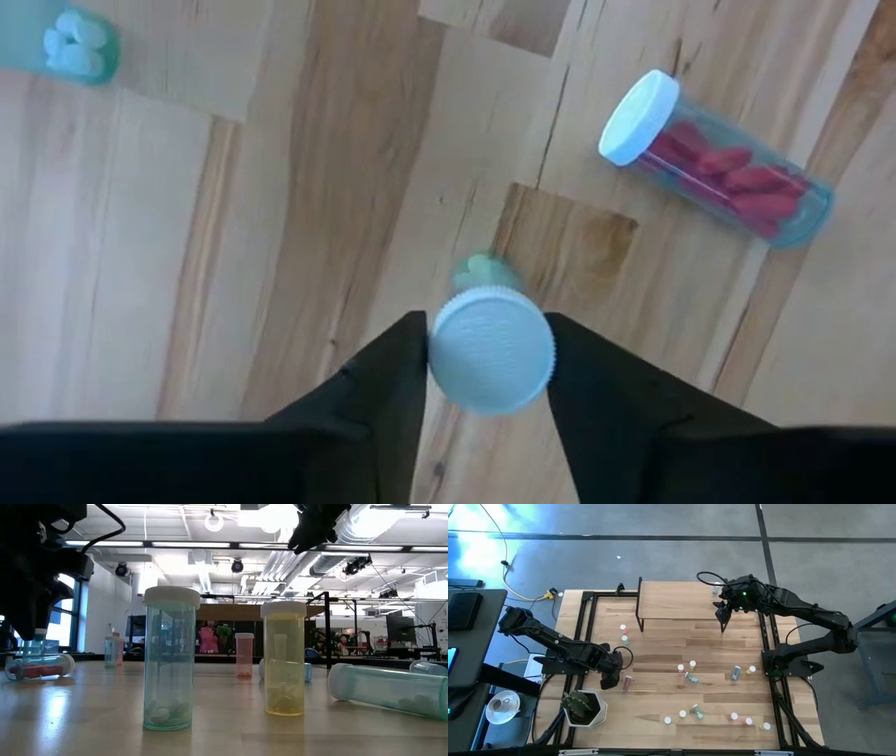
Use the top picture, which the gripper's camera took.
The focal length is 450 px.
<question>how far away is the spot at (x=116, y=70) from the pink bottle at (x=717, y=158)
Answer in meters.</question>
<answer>about 0.195 m</answer>
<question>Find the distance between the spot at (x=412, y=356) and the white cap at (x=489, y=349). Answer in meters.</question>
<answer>about 0.016 m</answer>
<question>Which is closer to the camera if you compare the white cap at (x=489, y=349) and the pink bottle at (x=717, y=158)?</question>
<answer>the white cap</answer>
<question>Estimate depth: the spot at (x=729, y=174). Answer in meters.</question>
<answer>about 0.137 m</answer>
